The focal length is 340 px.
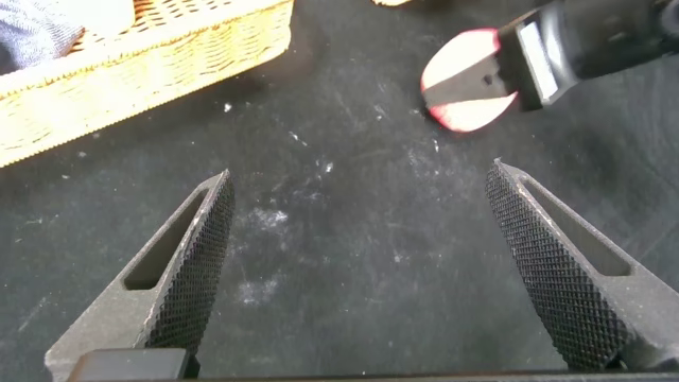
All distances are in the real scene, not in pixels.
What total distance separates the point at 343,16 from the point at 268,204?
19.5cm

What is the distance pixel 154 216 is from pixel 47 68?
101 millimetres

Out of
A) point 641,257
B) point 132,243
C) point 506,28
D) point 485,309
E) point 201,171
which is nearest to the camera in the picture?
point 506,28

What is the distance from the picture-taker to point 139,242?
8.71 inches

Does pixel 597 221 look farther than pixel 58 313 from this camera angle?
Yes

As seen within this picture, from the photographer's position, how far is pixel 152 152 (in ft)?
0.788

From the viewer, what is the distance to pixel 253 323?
0.223 metres

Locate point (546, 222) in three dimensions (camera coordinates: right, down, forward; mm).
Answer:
(55, 8, 88)

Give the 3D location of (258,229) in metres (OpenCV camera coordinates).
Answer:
(-0.053, 0.028, 0.242)

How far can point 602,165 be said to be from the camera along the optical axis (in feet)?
1.133

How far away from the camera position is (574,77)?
0.201 m

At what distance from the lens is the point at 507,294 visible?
10.86 inches

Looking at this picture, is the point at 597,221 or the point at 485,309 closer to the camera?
the point at 485,309

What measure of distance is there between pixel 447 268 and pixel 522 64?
15.5 cm

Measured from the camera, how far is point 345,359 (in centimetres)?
23.0

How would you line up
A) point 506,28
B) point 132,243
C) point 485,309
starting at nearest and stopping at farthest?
1. point 506,28
2. point 132,243
3. point 485,309

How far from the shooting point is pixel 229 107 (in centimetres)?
26.5

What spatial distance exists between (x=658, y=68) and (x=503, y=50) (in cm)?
36.9

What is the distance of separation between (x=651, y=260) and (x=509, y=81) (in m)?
0.265

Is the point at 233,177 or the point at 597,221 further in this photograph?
the point at 597,221

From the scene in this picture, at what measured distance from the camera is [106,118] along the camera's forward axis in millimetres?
231

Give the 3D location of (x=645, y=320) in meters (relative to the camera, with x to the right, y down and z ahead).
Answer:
(0.059, 0.025, 0.064)

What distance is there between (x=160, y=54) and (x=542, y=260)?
0.727ft
